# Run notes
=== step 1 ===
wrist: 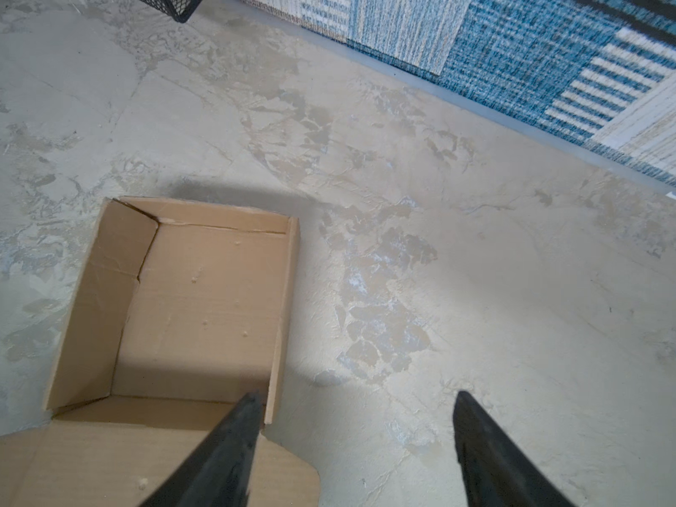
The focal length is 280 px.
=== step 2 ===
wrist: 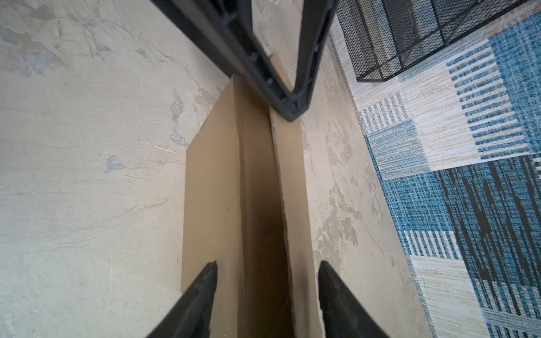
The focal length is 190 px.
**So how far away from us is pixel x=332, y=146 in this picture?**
421mm.

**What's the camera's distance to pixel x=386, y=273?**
440mm.

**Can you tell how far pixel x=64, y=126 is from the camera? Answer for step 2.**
180mm.

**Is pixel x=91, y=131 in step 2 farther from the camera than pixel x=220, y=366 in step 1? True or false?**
False.

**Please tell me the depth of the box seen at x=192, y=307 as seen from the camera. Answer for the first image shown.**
280mm.

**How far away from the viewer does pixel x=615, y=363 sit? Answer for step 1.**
274mm.

